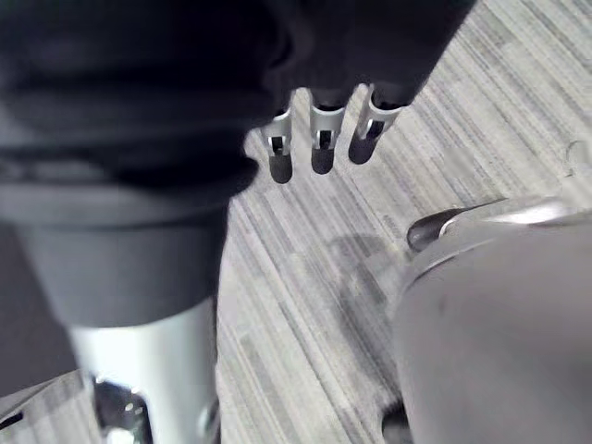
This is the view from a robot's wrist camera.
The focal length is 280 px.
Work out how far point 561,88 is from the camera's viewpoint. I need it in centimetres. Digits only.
52.0
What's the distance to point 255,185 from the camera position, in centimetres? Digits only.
73.9
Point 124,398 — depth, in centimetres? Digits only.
7.1
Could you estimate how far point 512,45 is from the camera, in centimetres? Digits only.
55.6
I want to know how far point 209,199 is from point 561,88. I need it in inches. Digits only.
29.9
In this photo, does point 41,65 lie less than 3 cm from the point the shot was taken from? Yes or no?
no
